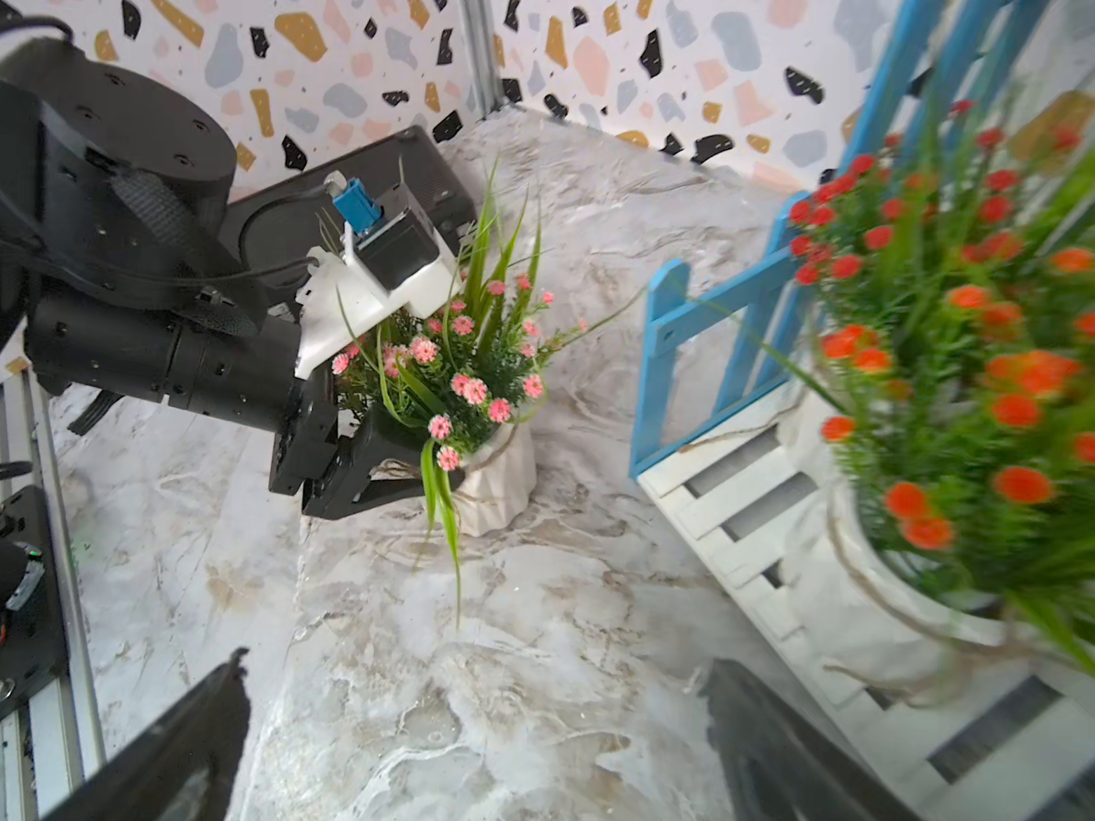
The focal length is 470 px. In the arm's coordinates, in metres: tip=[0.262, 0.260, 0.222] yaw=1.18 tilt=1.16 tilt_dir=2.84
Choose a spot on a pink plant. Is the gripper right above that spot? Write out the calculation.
Pink plant: at (421, 346)
Where the gripper would land: (559, 777)
Error right in the picture ≈ -0.039 m
Error up in the picture ≈ 0.148 m
Picture right, in the arm's axes = (cos(yaw), sin(yaw)) = (cos(1.18), sin(1.18)) = (0.381, 0.925)
Picture up, in the arm's axes = (-sin(yaw), cos(yaw)) = (-0.925, 0.381)
Move = error right × picture right + error up × picture up = -0.039 × (0.381, 0.925) + 0.148 × (-0.925, 0.381) = (-0.152, 0.020) m
Target = tip + move = (0.262, 0.260) + (-0.152, 0.020) = (0.110, 0.280) m
Length of the move = √((-0.152)² + 0.020²) = 0.153 m
Lined up (within 0.02 m)? 0.153 ≥ 0.02, so no
